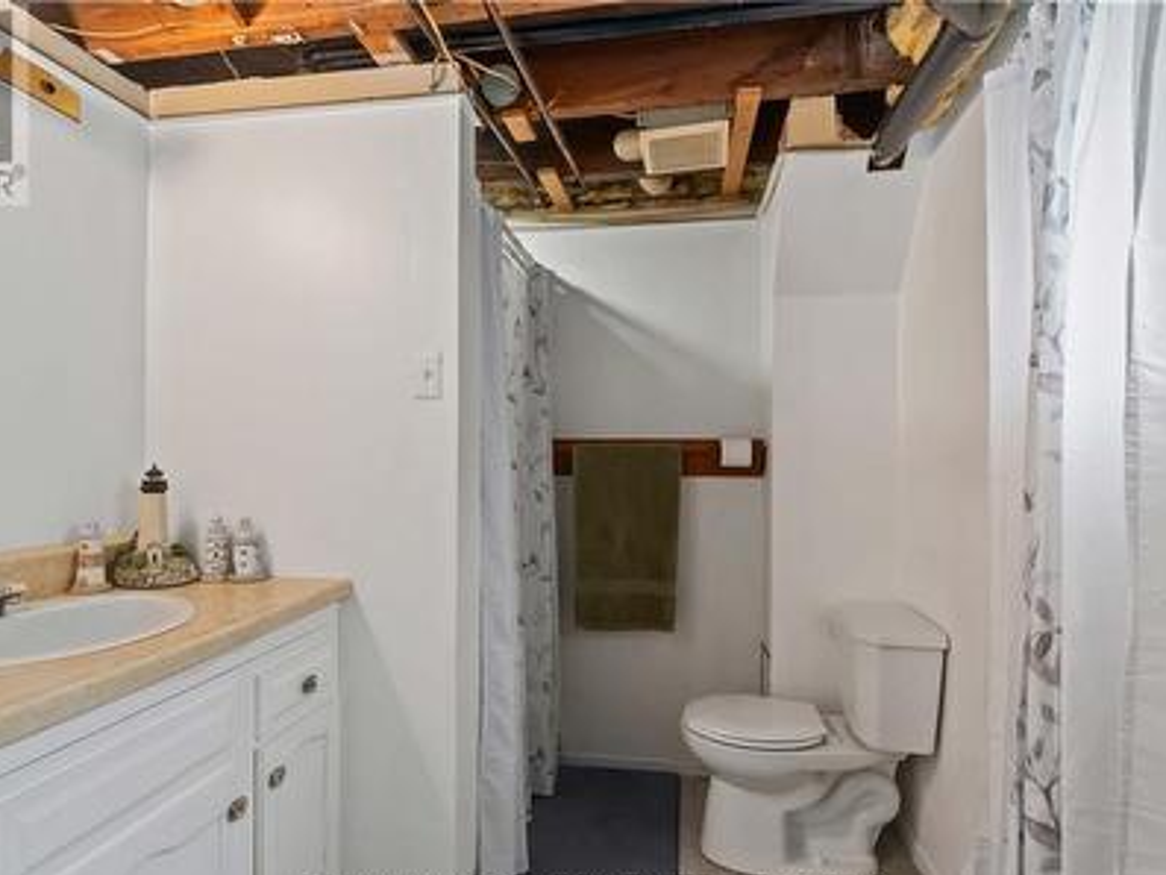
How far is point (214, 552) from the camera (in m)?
1.652
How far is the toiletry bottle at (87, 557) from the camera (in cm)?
151.8
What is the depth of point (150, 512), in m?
1.631
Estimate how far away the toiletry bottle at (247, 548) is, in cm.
164.6
